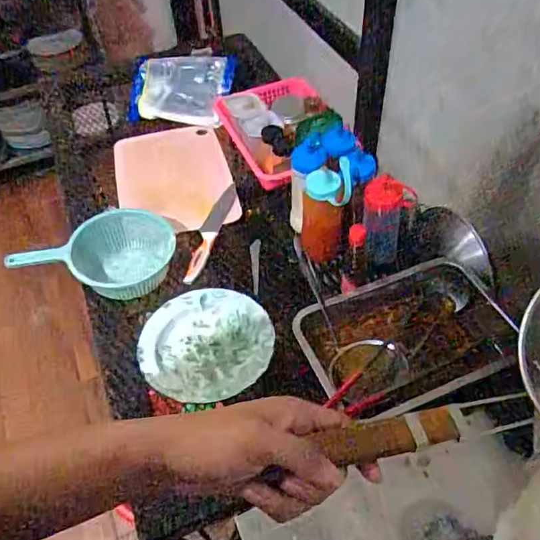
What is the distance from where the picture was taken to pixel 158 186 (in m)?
1.367

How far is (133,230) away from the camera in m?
0.939

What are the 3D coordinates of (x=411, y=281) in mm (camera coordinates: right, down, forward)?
(229, 19, 838)

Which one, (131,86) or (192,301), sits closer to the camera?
(192,301)

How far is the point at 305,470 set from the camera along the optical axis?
342 mm

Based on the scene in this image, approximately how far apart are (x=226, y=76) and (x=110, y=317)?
699 mm

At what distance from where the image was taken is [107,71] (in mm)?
1256

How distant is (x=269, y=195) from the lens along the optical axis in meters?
1.008

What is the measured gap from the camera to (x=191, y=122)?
122.4 cm

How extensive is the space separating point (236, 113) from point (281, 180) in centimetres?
25.5

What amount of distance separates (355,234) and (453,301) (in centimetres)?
19.6

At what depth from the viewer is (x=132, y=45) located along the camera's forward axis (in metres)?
2.103

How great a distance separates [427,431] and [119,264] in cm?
70.3

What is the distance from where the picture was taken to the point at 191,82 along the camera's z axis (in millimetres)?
1245

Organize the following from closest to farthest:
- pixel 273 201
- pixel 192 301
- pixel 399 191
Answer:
pixel 399 191 → pixel 192 301 → pixel 273 201

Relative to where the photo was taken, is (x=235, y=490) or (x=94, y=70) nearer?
(x=235, y=490)

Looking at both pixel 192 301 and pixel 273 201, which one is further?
pixel 273 201

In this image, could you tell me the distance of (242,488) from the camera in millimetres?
335

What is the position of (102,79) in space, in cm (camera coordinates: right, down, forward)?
(-41.0, -46.8, 126.4)

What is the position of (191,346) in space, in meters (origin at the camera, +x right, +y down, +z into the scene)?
(-0.127, 0.125, 0.841)

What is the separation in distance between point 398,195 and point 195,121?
61.6 cm

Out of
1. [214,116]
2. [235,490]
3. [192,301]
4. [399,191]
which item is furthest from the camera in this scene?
[214,116]

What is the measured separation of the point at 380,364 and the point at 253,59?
0.855 meters
